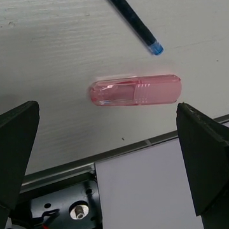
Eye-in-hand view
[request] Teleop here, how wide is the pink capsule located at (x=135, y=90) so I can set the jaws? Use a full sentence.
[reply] A grasp on the pink capsule located at (x=135, y=90) requires a jaw opening of about 1.0 in.
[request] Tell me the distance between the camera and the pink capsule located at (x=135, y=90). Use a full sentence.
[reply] The z-distance from the camera to the pink capsule located at (x=135, y=90) is 8.5 in.
